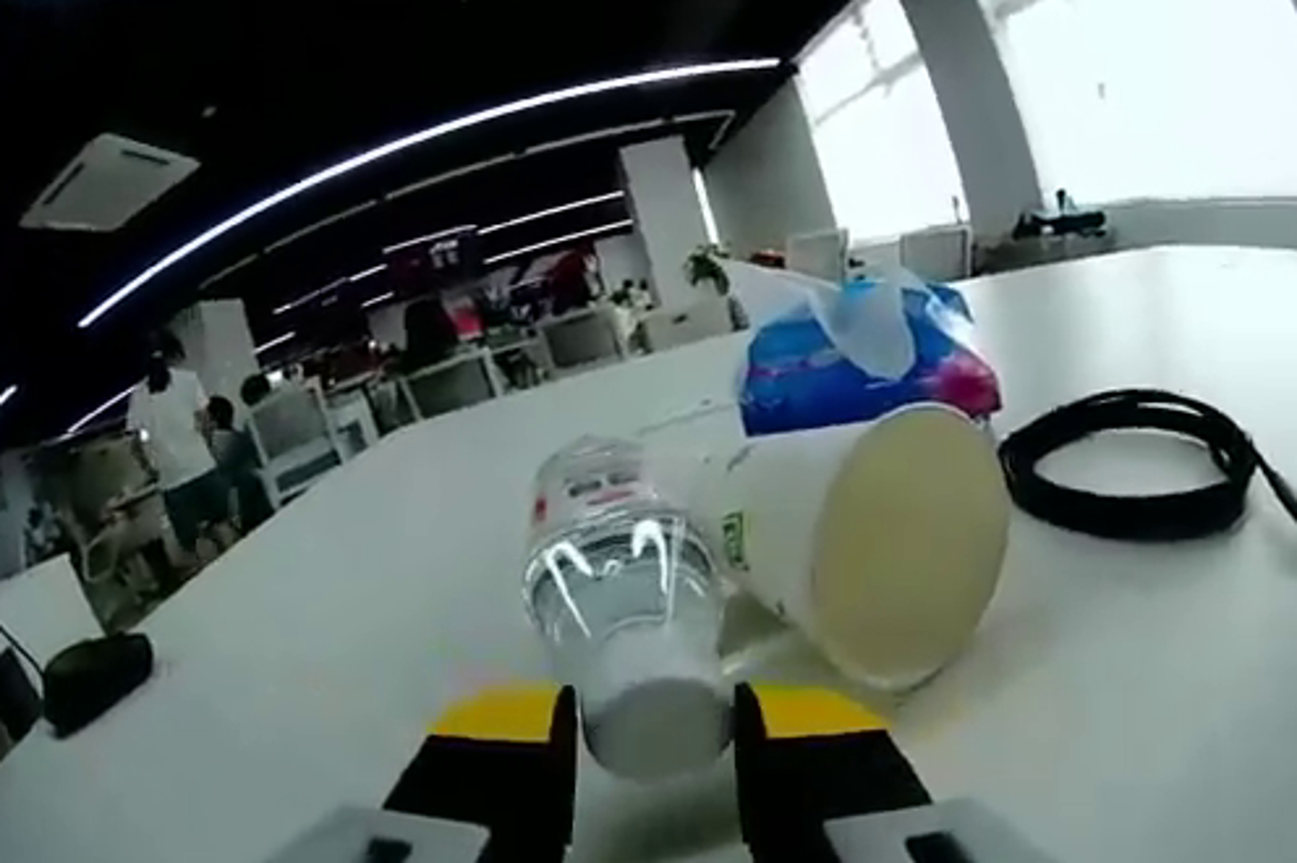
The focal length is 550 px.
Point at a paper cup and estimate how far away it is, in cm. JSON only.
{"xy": [866, 529], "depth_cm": 11.8}
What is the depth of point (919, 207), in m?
3.50
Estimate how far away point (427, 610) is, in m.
0.25
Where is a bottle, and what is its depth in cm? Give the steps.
Location: (621, 576)
Opposite edges: (548, 645), (715, 570)
Span in the image = sqrt((715 - 548)^2 + (645 - 570)^2) = 183 px
Actual span ≈ 4.6 cm
Distance = focal length * actual span / span in the image = 550 * 4.6 / 183 = 13.8 cm
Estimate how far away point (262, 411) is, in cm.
240.6
